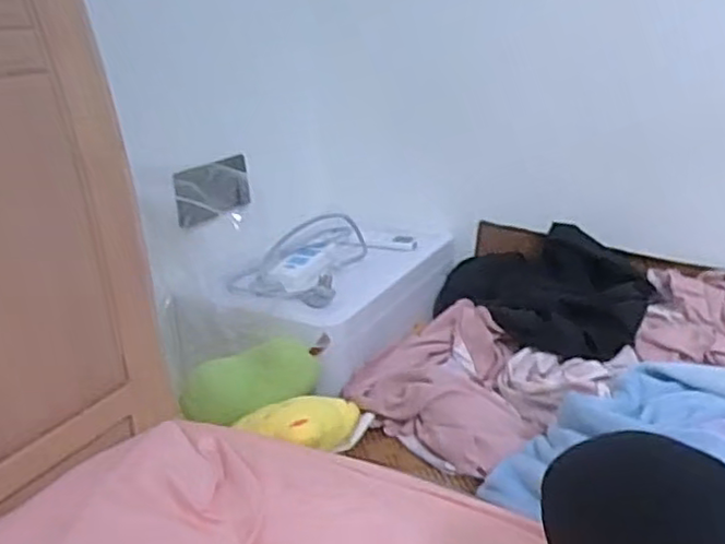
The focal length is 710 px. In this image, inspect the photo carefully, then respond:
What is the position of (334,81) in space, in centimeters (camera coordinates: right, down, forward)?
(-4.5, -30.7, 116.4)

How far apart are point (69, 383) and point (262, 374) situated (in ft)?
0.77

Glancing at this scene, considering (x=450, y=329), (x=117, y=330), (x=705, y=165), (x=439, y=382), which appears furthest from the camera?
(x=705, y=165)

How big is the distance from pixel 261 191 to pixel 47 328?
486 millimetres

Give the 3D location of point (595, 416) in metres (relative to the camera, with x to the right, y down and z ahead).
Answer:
(0.223, 0.139, 0.686)

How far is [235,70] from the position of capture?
107.0cm

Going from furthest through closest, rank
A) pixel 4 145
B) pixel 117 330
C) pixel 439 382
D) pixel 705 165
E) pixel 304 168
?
pixel 705 165 → pixel 304 168 → pixel 439 382 → pixel 117 330 → pixel 4 145

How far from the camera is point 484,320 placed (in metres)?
0.96

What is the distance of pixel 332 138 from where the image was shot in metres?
1.16

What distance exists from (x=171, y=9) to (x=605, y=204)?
0.79m

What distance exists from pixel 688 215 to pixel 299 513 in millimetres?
977

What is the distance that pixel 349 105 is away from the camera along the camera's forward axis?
3.827ft

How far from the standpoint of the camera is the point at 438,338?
38.56 inches

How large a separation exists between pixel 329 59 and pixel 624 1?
0.51m

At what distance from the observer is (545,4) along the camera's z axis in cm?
123.8

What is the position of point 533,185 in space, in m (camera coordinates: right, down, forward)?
(0.301, -0.153, 1.274)

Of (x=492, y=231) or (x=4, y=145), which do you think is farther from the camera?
(x=492, y=231)

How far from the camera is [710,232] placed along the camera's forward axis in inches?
50.58

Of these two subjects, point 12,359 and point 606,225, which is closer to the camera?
point 12,359

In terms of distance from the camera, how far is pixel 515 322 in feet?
3.18

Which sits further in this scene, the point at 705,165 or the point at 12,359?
the point at 705,165

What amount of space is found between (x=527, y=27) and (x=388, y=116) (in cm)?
29.2

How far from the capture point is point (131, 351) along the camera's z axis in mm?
717
